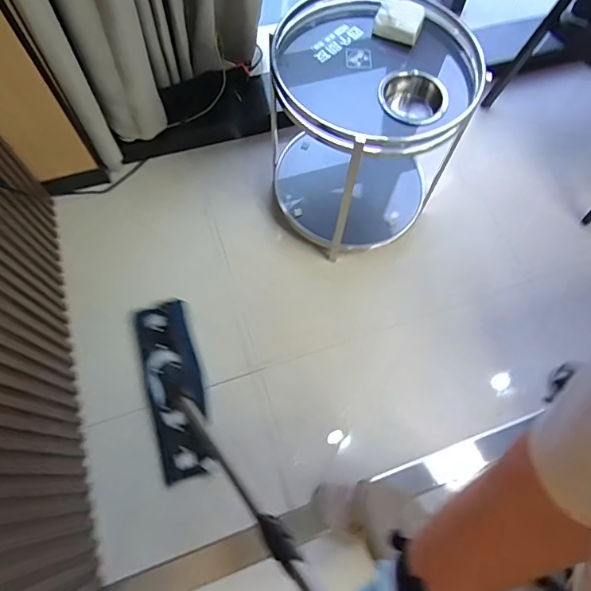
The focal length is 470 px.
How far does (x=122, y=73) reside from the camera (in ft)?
3.92

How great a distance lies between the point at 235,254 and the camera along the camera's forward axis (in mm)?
1375

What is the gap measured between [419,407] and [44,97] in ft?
3.96

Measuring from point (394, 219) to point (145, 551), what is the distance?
99.9cm

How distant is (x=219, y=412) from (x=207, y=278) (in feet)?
1.21

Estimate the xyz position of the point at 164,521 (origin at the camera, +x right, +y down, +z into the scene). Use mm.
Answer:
(-296, 507, 1148)

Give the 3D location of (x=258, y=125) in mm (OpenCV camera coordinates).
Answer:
(-123, -568, 1528)

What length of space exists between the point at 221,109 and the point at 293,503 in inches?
45.65

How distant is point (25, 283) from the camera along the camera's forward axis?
3.574ft

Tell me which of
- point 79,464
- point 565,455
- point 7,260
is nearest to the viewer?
point 565,455

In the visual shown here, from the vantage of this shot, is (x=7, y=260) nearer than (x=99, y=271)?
Yes

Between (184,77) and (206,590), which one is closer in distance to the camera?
(206,590)

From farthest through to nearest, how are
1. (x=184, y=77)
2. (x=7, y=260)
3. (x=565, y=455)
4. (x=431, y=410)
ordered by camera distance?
1. (x=184, y=77)
2. (x=431, y=410)
3. (x=7, y=260)
4. (x=565, y=455)

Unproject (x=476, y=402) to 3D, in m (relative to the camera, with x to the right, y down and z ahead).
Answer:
(0.482, 0.278, 1.274)

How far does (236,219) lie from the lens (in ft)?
4.68

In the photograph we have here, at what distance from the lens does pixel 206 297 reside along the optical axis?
1328 mm

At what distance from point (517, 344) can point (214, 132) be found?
112.8cm

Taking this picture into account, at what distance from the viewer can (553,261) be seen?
53.10 inches

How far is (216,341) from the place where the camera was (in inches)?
50.60

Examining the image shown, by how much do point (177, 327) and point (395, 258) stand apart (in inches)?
24.69

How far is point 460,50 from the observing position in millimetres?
1005

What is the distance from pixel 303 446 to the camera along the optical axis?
1244 mm

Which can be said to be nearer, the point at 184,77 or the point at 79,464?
the point at 79,464
